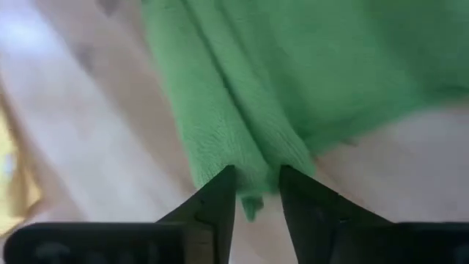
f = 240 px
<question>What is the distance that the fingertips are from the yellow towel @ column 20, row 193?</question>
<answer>About 23.7 cm.</answer>
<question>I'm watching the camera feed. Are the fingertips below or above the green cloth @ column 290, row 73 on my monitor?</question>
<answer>Below.</answer>
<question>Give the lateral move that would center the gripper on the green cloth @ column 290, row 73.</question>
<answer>1.7 cm to the right.</answer>
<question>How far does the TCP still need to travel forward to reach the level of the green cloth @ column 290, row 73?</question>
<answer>About 2.4 cm.</answer>
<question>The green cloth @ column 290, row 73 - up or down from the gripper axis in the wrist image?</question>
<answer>Up.</answer>
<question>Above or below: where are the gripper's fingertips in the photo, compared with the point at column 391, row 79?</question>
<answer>Below.</answer>
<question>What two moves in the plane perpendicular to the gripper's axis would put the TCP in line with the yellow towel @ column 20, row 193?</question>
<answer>20.8 cm to the left, 7.3 cm down.</answer>
